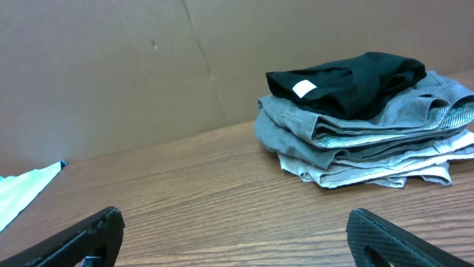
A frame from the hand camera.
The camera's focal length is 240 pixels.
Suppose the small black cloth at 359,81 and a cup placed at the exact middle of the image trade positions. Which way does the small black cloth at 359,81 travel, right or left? left
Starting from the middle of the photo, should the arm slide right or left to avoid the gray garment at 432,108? left
